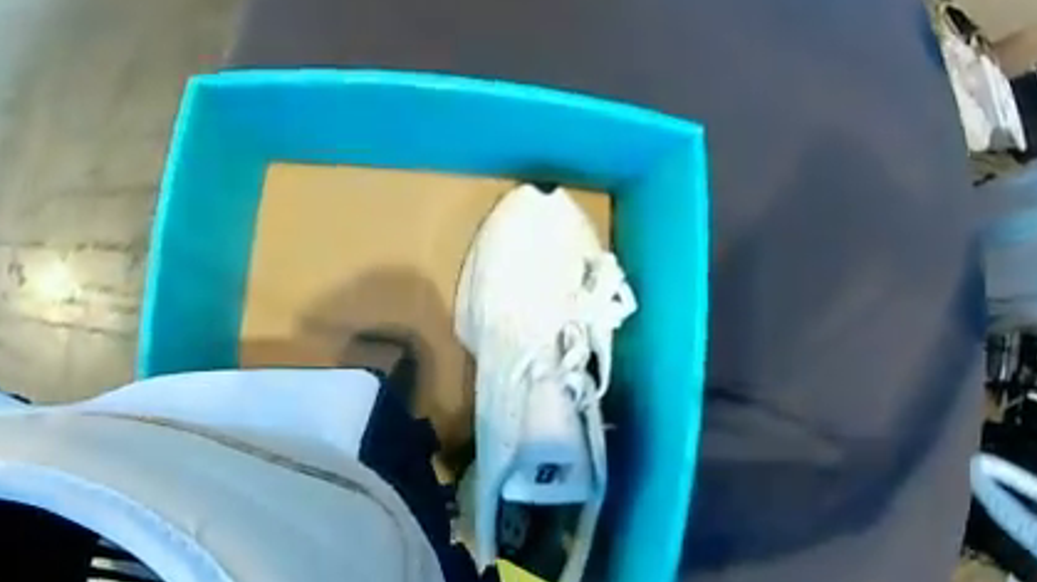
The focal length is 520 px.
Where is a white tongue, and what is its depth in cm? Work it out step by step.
Location: (550, 469)
Opposite edges: (548, 385), (548, 503)
Size in pixels = 503 - 385 = 118 px
Physical size ≈ 6.8 cm
Depth = focal length × physical size / size in pixels = 520 × 6.8 / 118 = 30.0 cm
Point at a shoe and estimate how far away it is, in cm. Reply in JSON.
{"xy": [545, 300], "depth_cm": 30.8}
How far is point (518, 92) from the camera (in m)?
0.253
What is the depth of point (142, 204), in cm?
109.5
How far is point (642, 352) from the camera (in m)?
0.331
